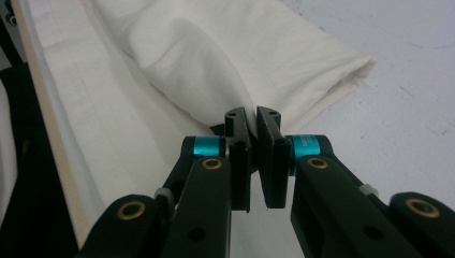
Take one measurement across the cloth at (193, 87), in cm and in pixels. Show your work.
Physical size ≈ 24.1 cm
Edges: (56, 120), (354, 50)
Size in pixels = √((354 − 56)² + (120 − 50)²) = 306 px
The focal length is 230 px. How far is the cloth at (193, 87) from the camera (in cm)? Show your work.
Depth = focal length × physical size / size in pixels = 230 × 24.1 / 306 = 18.1 cm
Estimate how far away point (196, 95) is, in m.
0.151
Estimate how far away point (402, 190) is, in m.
0.135
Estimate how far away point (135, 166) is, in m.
0.138
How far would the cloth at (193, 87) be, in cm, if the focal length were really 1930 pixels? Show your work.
Depth = focal length × physical size / size in pixels = 1930 × 24.1 / 306 = 152.0 cm
